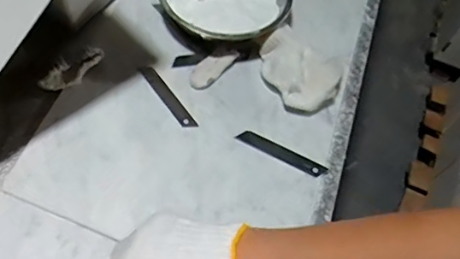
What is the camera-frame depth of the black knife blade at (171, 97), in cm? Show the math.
Edge pixels: (143, 66), (191, 127)
True span across the view ~ 8.9 cm
Apparent span = sqrt((191 - 143)**2 + (127 - 66)**2) = 78 px
Focal length ~ 490 px
Depth = focal length * true span / apparent span = 490 * 8.9 / 78 = 55.9 cm
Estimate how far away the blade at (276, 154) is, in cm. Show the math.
Edge pixels: (240, 133), (323, 173)
True span across the view ~ 10.1 cm
Apparent span = sqrt((323 - 240)**2 + (173 - 133)**2) = 92 px
Depth = focal length * true span / apparent span = 490 * 10.1 / 92 = 53.8 cm
